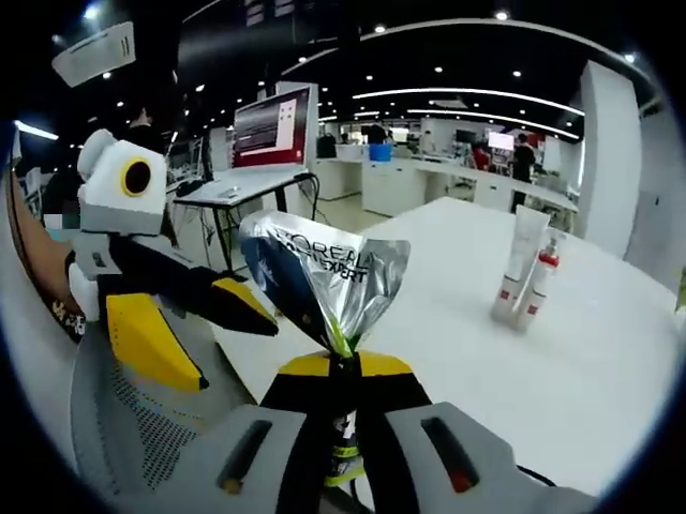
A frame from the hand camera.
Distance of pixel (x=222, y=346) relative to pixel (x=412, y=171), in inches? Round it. 109 inches.
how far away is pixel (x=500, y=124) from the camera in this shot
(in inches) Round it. 163 inches.
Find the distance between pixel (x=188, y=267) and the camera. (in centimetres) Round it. 12 centimetres.
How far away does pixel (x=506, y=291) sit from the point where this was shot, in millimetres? 286 millimetres.
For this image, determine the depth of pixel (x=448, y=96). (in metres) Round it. 4.28 metres.
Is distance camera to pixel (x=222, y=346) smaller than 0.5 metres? Yes.
